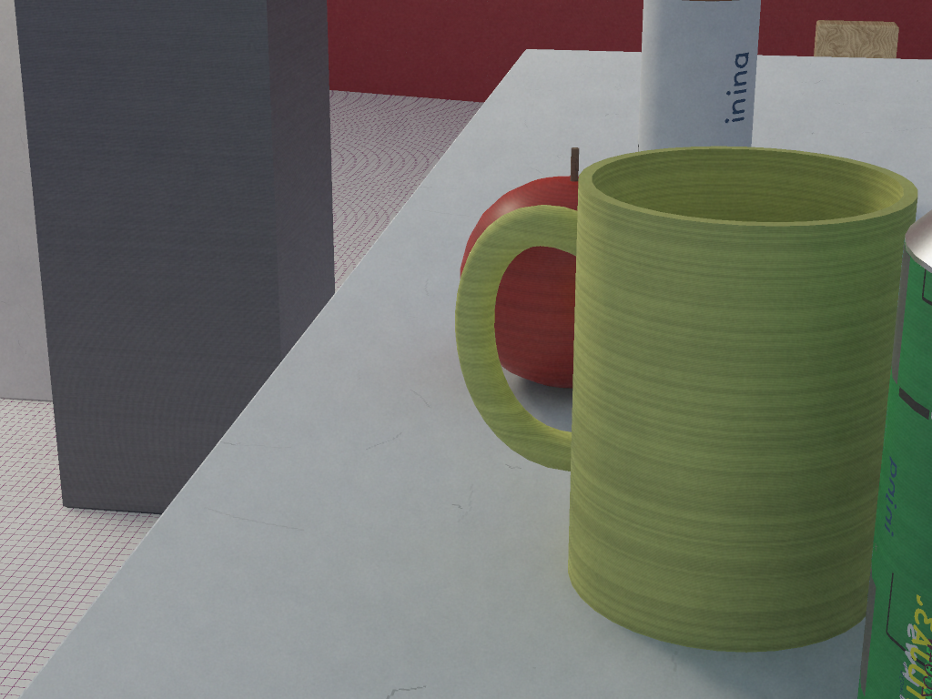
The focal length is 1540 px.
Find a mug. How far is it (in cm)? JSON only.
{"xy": [714, 385], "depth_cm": 31.9}
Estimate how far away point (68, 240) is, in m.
1.739
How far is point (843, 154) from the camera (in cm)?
80.8
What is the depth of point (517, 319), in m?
0.460
